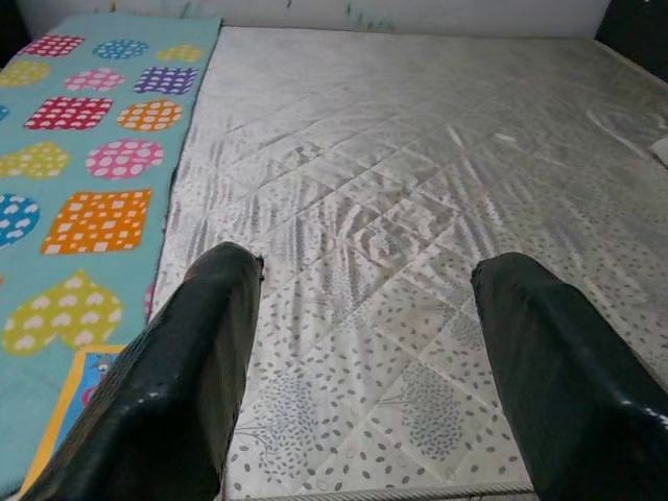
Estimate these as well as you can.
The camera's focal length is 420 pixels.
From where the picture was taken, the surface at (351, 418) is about 427 millimeters away.
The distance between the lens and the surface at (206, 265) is 82 millimeters.
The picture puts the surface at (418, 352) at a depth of 487 millimeters.
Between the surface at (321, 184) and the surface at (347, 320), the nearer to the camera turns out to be the surface at (347, 320).
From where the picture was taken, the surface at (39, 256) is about 553 millimeters away.
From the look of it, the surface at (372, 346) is 489 millimeters from the camera.
